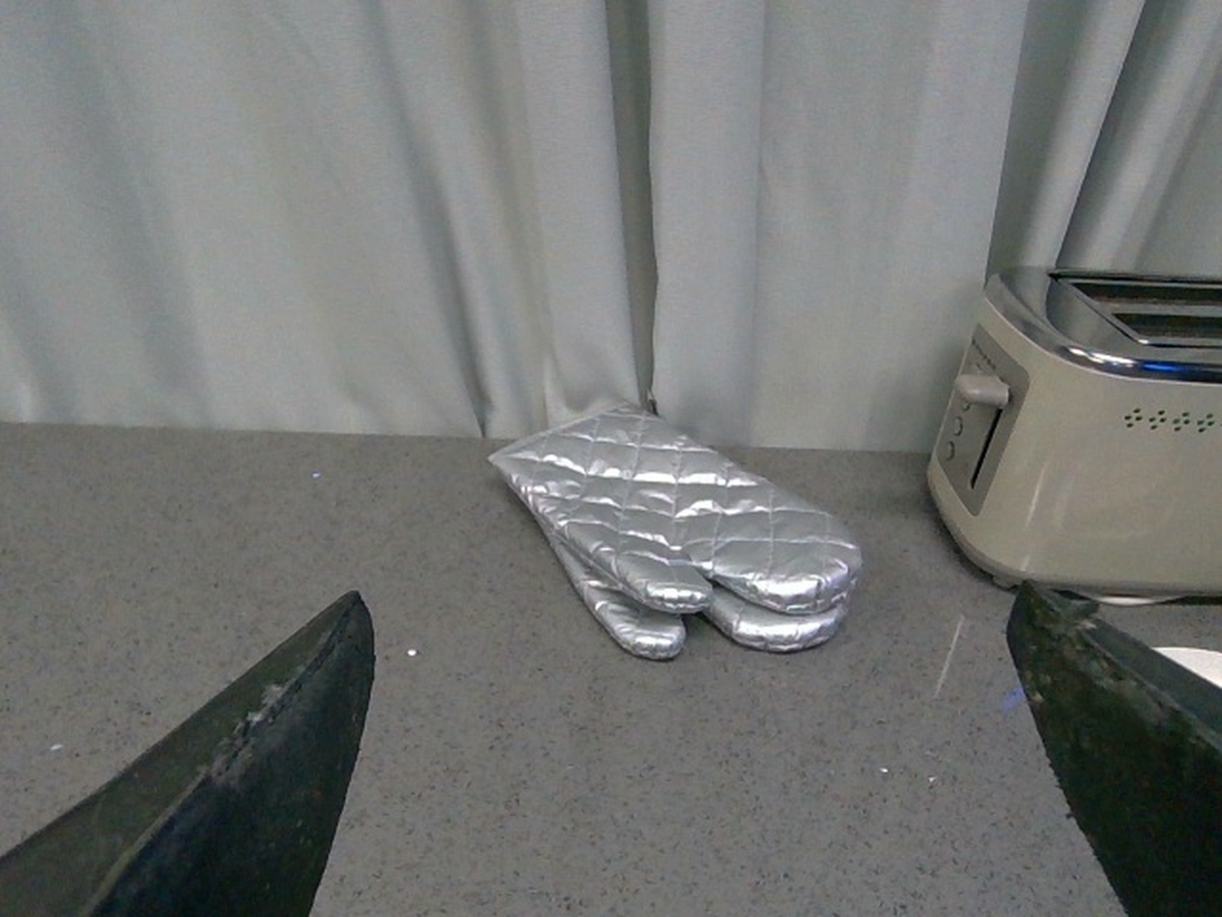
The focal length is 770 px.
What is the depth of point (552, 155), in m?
0.54
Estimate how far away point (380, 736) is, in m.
0.42
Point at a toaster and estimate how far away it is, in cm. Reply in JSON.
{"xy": [1075, 467], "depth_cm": 46.8}
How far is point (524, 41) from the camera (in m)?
0.50
